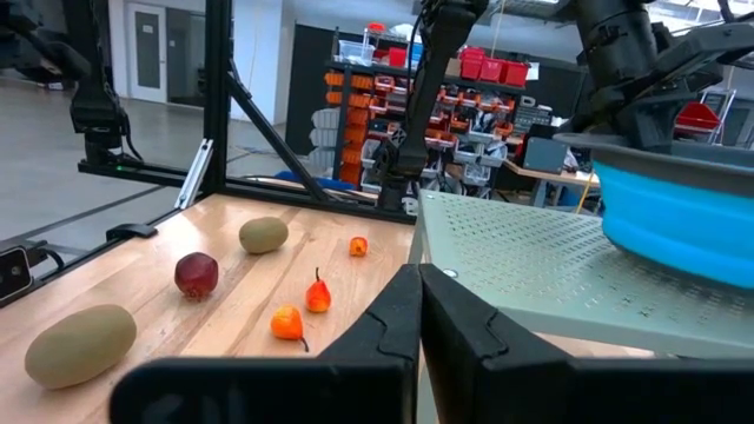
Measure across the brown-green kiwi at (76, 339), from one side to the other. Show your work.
True size ~ 5.0 cm
Edges: (64, 318), (97, 374)
Apparent size = sqrt((97 - 64)**2 + (374 - 318)**2) = 65 px
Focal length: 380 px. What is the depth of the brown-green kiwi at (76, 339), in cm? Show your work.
Distance from the camera = focal length * true size / apparent size = 380 * 5.0 / 65 = 29.2 cm
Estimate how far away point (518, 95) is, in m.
2.31
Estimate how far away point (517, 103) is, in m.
2.35
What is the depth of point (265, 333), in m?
0.38
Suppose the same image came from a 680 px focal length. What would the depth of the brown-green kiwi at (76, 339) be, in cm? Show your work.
Distance from the camera = focal length * true size / apparent size = 680 * 5.0 / 65 = 52.3 cm
